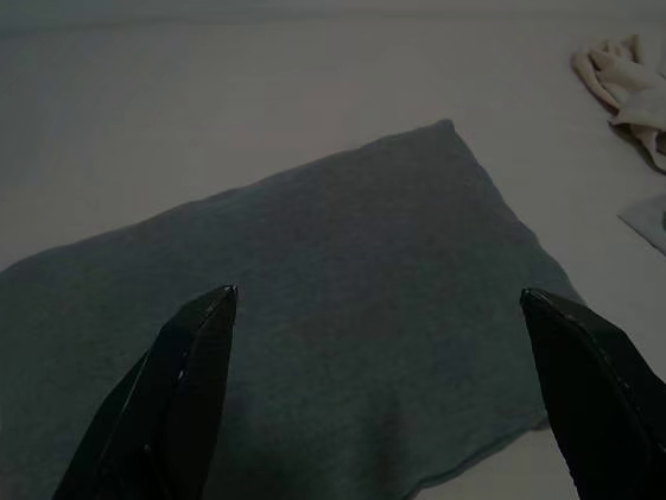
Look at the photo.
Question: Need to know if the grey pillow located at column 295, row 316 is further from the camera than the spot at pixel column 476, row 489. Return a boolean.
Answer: False

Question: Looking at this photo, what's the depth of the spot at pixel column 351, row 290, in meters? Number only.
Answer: 0.286

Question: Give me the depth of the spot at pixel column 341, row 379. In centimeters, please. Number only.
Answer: 26.3

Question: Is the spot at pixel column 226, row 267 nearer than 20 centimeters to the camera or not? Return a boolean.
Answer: False

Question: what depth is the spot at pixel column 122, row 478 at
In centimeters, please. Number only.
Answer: 6.5

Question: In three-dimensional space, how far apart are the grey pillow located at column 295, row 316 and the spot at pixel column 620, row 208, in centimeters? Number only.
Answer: 41.7

